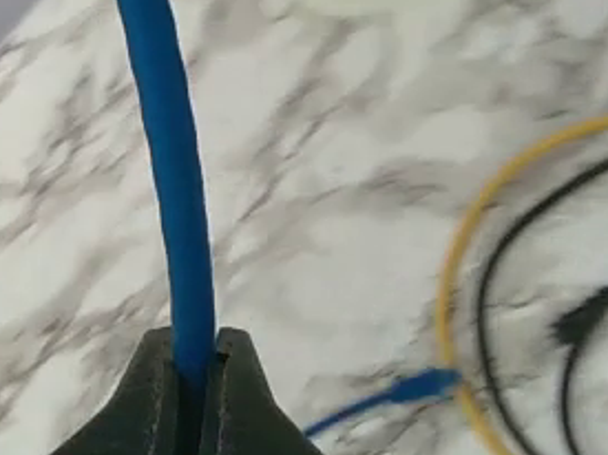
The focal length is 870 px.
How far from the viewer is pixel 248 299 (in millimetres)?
478

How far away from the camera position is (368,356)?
1.457 feet

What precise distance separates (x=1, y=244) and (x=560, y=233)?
35.0cm

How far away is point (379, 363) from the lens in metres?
0.441

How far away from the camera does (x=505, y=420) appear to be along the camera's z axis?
0.409 meters

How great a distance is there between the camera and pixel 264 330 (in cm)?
47.0

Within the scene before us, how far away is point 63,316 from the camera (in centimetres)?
52.6

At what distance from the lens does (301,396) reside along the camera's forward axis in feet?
1.488

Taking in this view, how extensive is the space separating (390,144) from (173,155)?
1.177 feet

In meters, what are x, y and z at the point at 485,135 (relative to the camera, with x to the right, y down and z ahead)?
(0.091, -0.046, 0.446)

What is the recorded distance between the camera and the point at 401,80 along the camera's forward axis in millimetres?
471

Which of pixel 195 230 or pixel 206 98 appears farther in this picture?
pixel 206 98

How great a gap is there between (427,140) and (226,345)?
13.21 inches

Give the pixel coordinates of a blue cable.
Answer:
[169,104]

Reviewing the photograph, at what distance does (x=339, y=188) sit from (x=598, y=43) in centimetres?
14.7

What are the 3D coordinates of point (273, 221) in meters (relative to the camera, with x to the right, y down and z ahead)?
(-0.018, -0.003, 0.483)

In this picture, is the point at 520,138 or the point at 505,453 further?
the point at 520,138

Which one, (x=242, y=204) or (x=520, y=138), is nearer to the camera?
(x=520, y=138)
